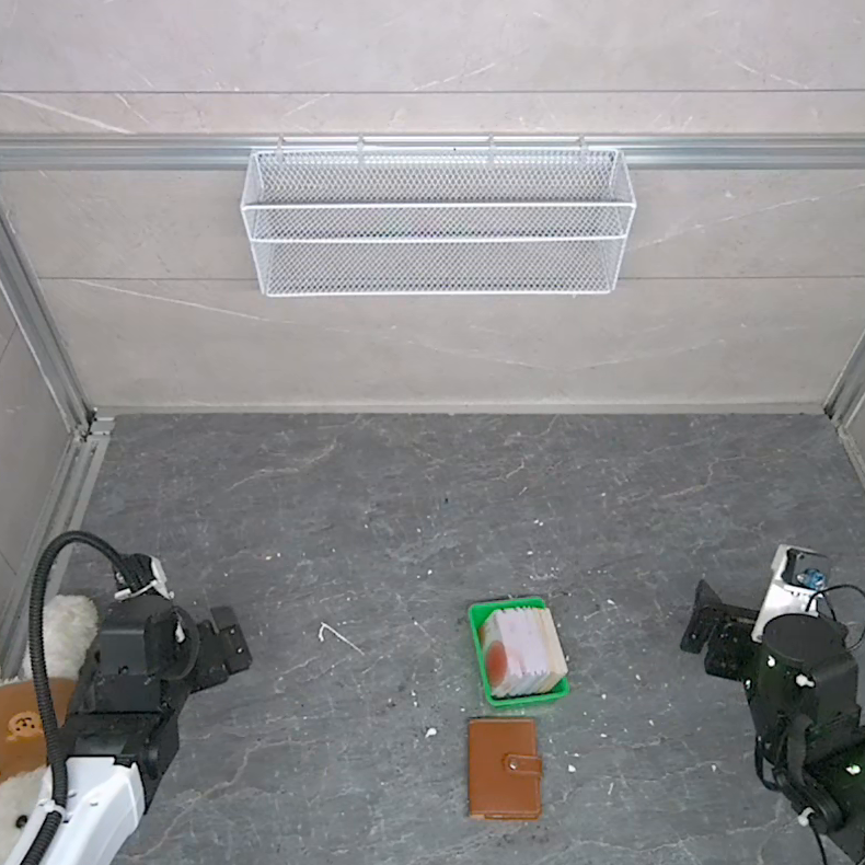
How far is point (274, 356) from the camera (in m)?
1.188
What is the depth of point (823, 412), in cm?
126.9
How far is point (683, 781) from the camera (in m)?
0.875
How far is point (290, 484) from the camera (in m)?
1.144
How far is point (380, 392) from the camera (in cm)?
124.2
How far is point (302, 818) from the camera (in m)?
0.848
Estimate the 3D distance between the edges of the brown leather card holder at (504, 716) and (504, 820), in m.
0.110
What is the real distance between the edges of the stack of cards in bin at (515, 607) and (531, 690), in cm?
9.6
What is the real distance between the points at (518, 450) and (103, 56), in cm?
71.7
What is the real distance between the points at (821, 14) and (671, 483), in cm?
58.5
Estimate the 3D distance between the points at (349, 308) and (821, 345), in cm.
69.8
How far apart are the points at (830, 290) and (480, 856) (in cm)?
87.6
